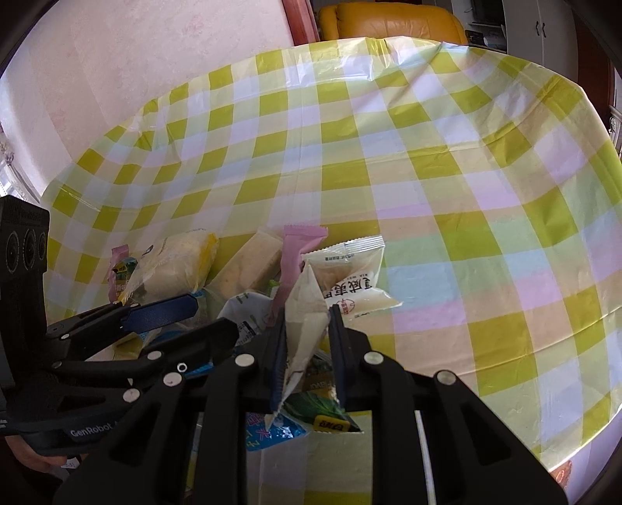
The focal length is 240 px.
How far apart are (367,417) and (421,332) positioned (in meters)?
0.067

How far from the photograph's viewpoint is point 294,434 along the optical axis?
0.359 ft

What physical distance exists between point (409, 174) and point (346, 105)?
0.198 m

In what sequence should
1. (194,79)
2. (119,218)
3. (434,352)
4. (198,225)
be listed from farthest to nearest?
(194,79)
(119,218)
(198,225)
(434,352)

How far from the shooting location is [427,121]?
0.272 m

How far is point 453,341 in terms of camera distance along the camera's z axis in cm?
13.5

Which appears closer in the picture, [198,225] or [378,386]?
[378,386]

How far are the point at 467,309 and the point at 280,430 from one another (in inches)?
5.87

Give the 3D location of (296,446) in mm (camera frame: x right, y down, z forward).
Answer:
(-9, 120, 116)

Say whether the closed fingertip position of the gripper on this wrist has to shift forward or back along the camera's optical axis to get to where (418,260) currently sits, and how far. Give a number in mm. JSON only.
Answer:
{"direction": "forward", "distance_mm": 52}

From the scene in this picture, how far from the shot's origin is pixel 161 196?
360 mm

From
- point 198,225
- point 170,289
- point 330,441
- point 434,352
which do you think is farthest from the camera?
point 198,225

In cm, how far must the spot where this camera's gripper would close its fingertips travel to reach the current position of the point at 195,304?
9.3

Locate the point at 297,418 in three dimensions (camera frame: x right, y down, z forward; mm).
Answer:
(-7, 88, 107)

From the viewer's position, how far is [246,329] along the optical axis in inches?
5.57

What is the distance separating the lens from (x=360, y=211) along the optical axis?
22.9cm

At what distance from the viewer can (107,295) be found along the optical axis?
24.3cm

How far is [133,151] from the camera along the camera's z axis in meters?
0.402

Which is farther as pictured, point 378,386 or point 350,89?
point 350,89

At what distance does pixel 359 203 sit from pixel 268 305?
14.5cm

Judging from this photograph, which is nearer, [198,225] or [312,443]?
[312,443]

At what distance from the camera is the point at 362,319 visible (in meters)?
0.163

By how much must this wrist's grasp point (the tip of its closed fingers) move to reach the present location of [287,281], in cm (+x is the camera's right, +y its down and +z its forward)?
(-1.7, -1.9, 3.6)

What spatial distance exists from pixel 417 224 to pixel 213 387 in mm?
203

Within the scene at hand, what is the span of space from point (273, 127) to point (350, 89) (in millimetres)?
159

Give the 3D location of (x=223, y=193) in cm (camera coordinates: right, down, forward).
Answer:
(-12.0, -8.7, 31.0)

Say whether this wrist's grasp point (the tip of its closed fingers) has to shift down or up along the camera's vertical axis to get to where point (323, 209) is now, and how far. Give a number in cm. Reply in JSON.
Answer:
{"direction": "up", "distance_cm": 8.4}
